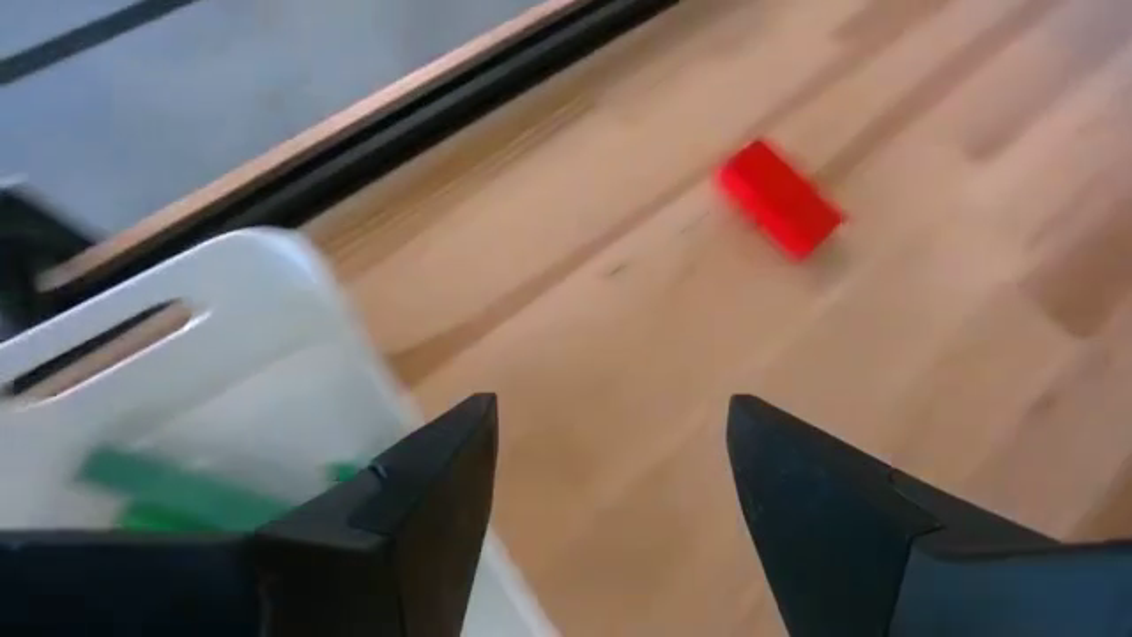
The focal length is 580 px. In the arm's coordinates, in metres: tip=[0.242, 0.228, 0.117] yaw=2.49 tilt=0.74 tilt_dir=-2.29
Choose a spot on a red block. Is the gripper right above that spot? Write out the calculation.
Red block: at (780, 202)
Where the gripper would land: (577, 495)
Offset right in the picture ≈ 0.097 m
Offset up in the picture ≈ 0.134 m
Picture right, in the arm's axes = (cos(yaw), sin(yaw)) = (cos(2.49), sin(2.49)) = (-0.795, 0.606)
Picture up, in the arm's axes = (-sin(yaw), cos(yaw)) = (-0.606, -0.795)
Move = offset right × picture right + offset up × picture up = 0.097 × (-0.795, 0.606) + 0.134 × (-0.606, -0.795) = (-0.158, -0.048) m
New position = tip + move = (0.242, 0.228) + (-0.158, -0.048) = (0.084, 0.180) m
Distance to move = √((-0.158)² + (-0.048)²) = 0.165 m
Lined up (within 0.02 m)? 0.165 ≥ 0.02, so no
